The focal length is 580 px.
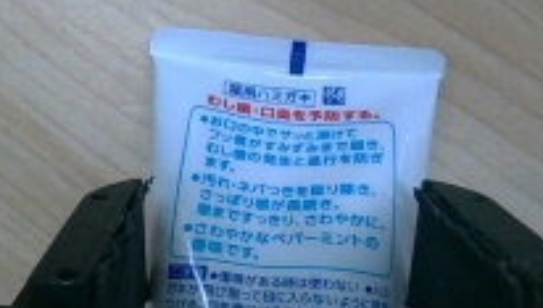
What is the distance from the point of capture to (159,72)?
0.123 meters

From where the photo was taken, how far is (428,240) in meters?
0.092

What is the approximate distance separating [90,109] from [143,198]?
43 millimetres

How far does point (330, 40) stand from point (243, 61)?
0.107ft

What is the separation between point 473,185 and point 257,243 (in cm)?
5.6

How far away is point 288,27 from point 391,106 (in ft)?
0.121

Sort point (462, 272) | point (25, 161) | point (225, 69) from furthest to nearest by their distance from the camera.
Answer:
point (25, 161)
point (225, 69)
point (462, 272)

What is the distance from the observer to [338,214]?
0.096 m

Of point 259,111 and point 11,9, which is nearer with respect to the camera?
point 259,111

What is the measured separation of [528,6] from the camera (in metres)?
0.133

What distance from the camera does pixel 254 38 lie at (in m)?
0.125

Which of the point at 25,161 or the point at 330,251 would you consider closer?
the point at 330,251

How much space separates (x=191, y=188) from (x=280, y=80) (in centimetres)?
2.4

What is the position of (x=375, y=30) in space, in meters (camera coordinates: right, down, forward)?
(0.023, -0.027, 0.131)

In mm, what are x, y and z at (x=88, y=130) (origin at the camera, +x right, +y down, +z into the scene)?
(-41, -5, 125)

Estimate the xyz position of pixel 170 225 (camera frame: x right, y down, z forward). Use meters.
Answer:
(-0.017, 0.012, 0.096)

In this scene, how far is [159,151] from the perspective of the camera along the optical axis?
10.1 cm

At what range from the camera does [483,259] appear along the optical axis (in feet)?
0.252

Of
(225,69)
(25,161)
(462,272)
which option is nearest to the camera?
(462,272)

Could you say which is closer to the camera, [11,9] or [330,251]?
[330,251]

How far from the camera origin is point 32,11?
0.424ft

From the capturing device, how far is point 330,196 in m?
0.097

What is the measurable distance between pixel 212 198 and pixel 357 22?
5.9 cm
